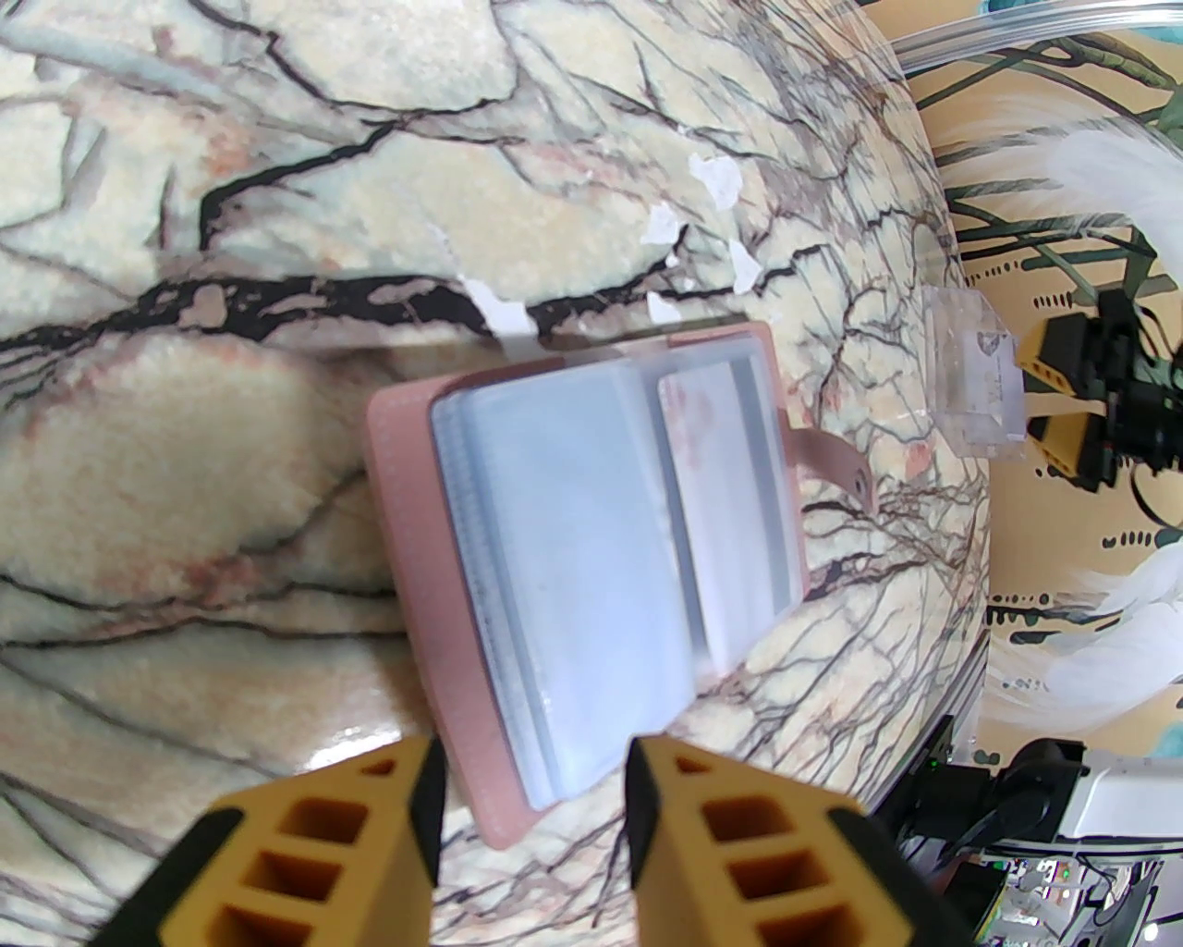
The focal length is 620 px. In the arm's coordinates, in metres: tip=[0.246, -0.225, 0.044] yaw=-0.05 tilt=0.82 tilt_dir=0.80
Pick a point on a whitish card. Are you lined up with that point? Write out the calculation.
Whitish card: at (715, 479)
Where the gripper would land, going straight down: (386, 682)
Gap right in the picture ≈ 0.096 m
Gap up in the picture ≈ 0.049 m
Picture right, in the arm's axes = (cos(yaw), sin(yaw)) = (cos(-0.05), sin(-0.05)) = (0.999, -0.050)
Picture up, in the arm's axes = (-sin(yaw), cos(yaw)) = (0.050, 0.999)
Move = gap right × picture right + gap up × picture up = 0.096 × (0.999, -0.050) + 0.049 × (0.050, 0.999) = (0.098, 0.044) m
Target = tip + move = (0.246, -0.225) + (0.098, 0.044) = (0.344, -0.181) m
Distance to move = √(0.098² + 0.044²) = 0.107 m
Lined up (within 0.02 m)? 0.107 ≥ 0.02, so no
